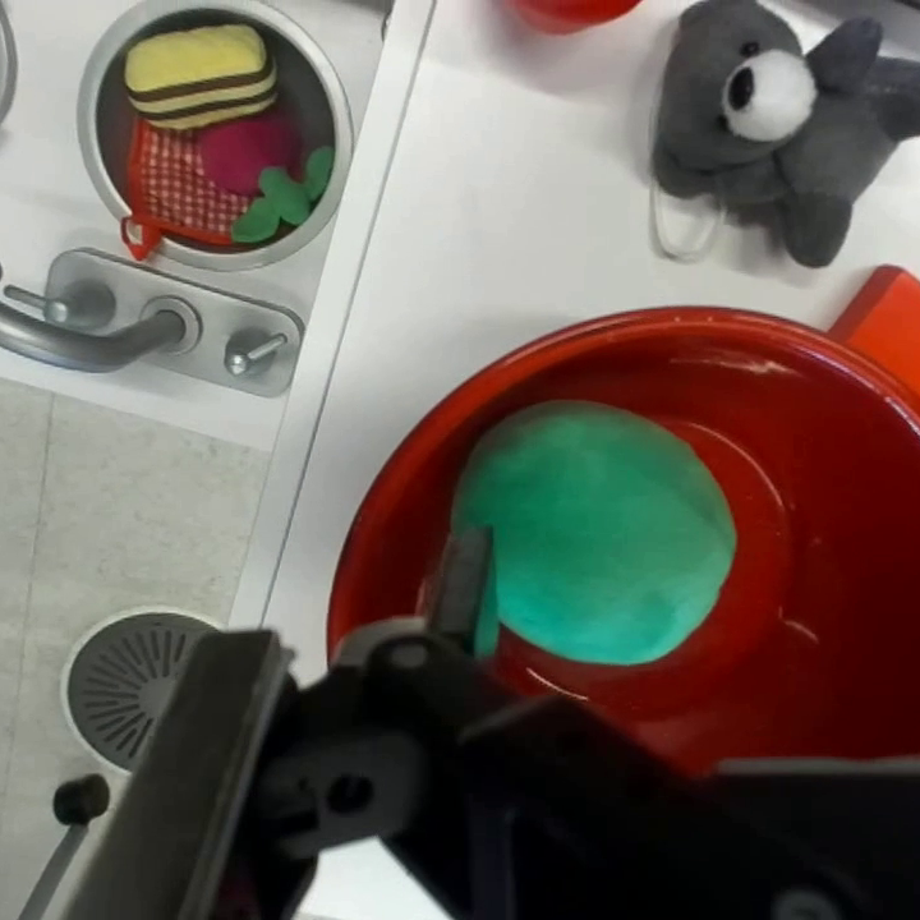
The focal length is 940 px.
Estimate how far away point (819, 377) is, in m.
0.215
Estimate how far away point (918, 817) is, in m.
0.090
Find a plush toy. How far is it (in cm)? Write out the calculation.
Position in the image: (782, 125)
Endpoints: (671, 53), (882, 166)
Apparent size = √((882 - 671)² + (166 - 53)²) = 239 px
Actual size ≈ 5.6 cm
Depth = focal length × actual size / apparent size = 940 × 5.6 / 239 = 22.0 cm
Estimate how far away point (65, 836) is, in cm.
119.2
